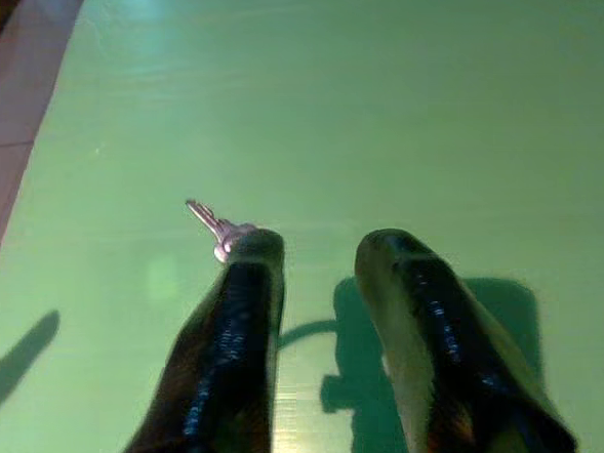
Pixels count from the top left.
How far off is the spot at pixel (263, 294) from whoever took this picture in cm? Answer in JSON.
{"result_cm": 7.2}

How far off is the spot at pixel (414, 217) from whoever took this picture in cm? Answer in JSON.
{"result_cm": 20.0}

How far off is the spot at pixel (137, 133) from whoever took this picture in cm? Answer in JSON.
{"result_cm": 25.2}

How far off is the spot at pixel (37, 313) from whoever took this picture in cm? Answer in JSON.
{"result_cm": 20.8}

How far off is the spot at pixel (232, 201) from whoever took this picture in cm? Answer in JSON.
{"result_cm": 21.9}

